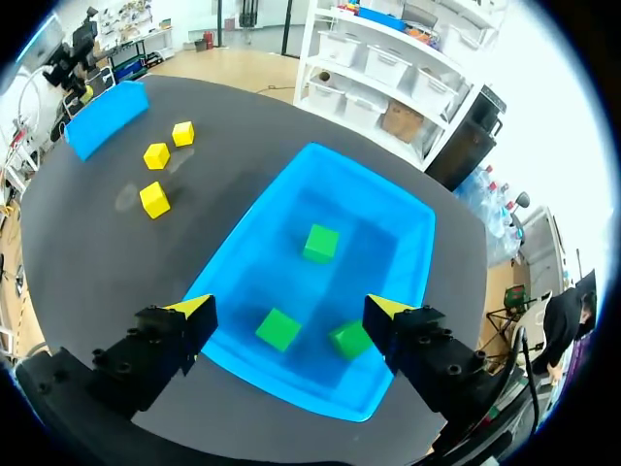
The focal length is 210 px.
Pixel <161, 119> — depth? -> ~32 centimetres
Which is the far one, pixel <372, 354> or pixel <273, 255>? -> pixel <273, 255>
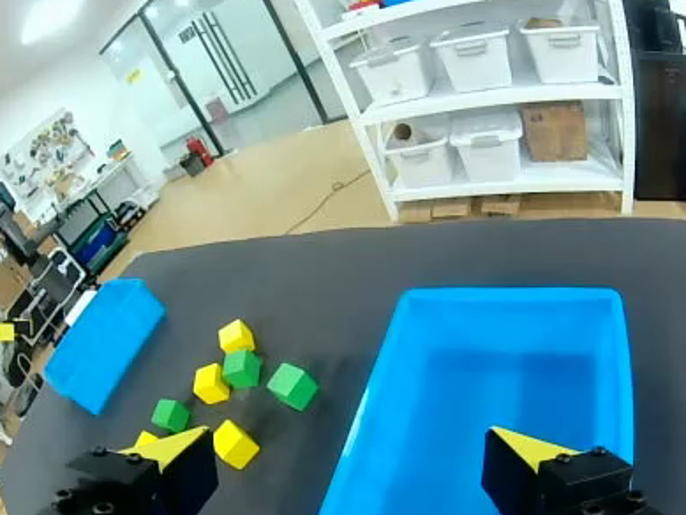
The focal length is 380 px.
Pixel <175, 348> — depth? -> ~50 centimetres
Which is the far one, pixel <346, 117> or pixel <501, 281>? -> pixel <346, 117>
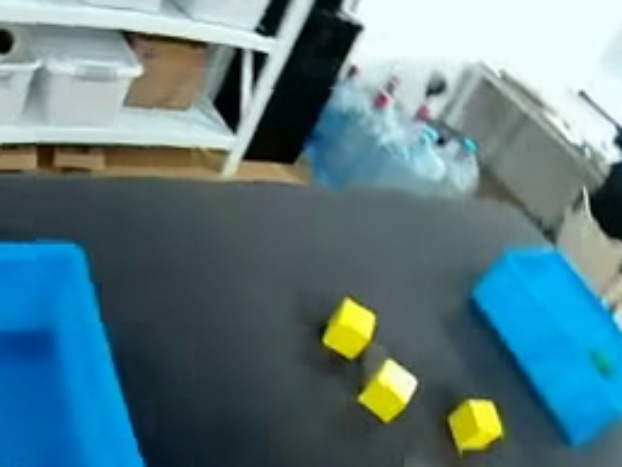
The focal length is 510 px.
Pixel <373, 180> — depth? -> ~205 centimetres
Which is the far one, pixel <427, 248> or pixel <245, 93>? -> pixel <245, 93>
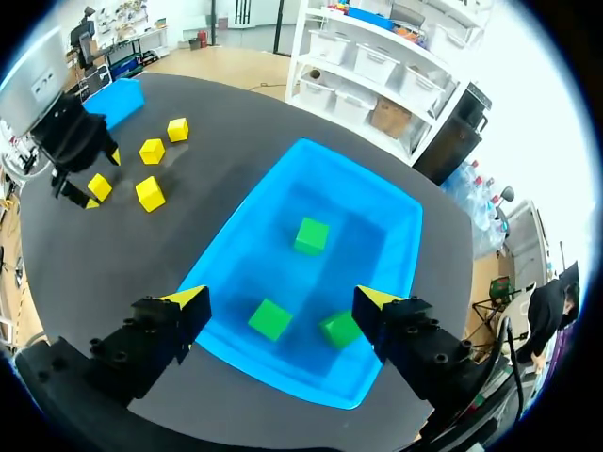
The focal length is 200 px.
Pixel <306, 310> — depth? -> ~20 centimetres
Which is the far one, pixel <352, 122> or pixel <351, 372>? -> pixel <352, 122>
